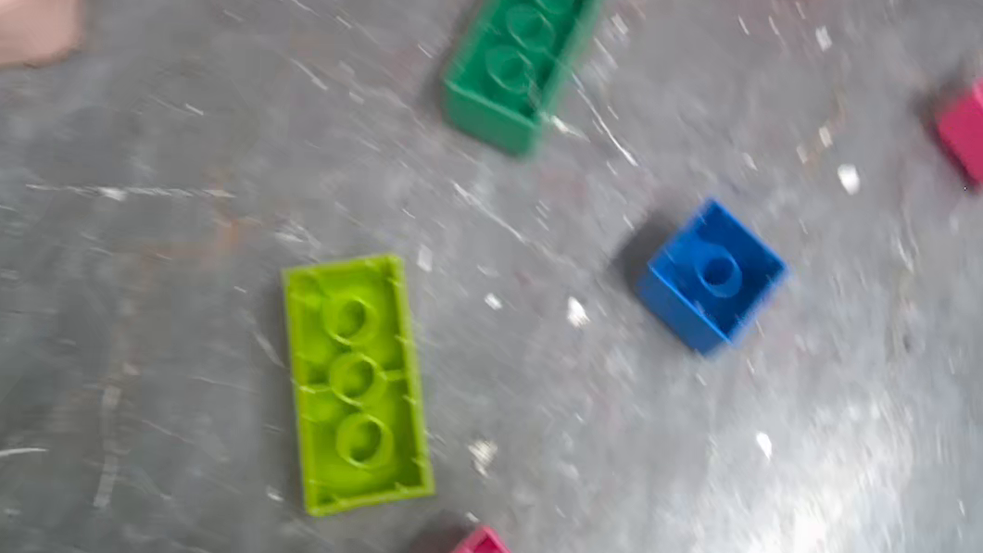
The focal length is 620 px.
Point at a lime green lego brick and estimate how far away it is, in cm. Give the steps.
Location: (357, 384)
Edges: (337, 263), (370, 503)
Span in pixels = sqrt((370 - 337)**2 + (503 - 263)**2) = 242 px
Actual span ~ 6.3 cm
Depth = focal length * actual span / span in pixels = 620 * 6.3 / 242 = 16.1 cm
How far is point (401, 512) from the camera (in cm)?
18.3
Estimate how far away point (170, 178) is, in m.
0.200
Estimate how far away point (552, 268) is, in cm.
20.5
